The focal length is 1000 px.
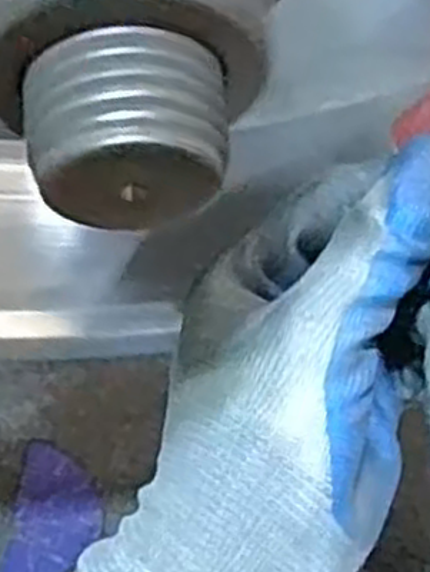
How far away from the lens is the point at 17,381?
2.835ft

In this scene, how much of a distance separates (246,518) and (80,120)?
13.5 cm

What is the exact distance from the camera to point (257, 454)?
26.6 cm

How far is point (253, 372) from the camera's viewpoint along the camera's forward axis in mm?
271

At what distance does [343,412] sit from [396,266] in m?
0.043

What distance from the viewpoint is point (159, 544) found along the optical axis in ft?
0.905

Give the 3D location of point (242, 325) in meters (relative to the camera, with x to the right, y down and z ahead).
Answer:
(0.008, 0.011, 0.282)

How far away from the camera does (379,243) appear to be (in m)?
0.275

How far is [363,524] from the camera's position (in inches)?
11.49

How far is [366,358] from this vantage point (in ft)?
0.894

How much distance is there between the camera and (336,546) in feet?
0.922

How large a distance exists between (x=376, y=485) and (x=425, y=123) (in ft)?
0.361

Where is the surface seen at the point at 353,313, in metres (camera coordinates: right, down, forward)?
(0.038, 0.008, 0.269)

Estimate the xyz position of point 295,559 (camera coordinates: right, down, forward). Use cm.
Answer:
(2.2, 7.6, 27.5)

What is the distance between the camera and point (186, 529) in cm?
27.3

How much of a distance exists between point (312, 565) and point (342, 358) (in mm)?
61
